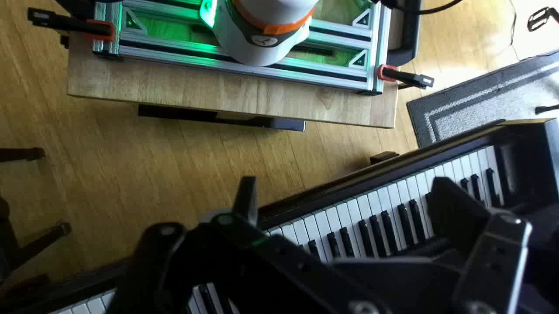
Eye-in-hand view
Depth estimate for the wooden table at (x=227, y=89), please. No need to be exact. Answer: That's 0.59 m.
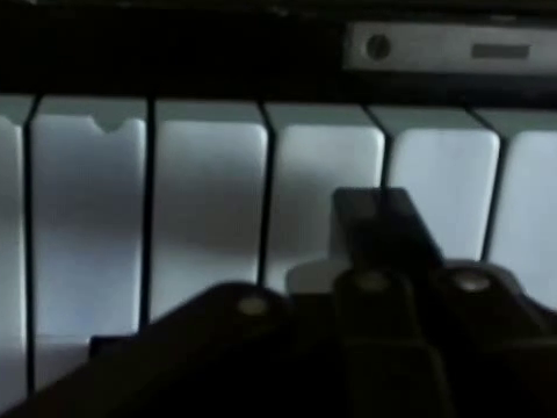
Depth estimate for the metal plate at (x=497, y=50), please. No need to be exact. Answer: That's 0.19 m.
